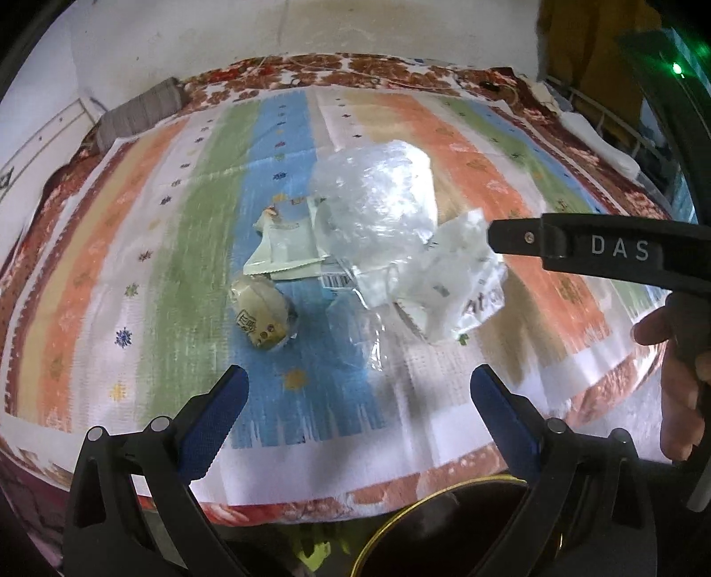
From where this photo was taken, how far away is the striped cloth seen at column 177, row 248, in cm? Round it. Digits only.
28

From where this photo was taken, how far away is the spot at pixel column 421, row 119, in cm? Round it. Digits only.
52

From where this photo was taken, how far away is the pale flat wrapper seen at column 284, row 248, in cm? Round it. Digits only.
22

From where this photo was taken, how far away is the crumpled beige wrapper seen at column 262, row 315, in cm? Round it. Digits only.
21

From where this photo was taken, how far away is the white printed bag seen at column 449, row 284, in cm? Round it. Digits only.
20

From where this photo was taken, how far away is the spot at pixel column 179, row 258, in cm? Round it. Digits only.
27

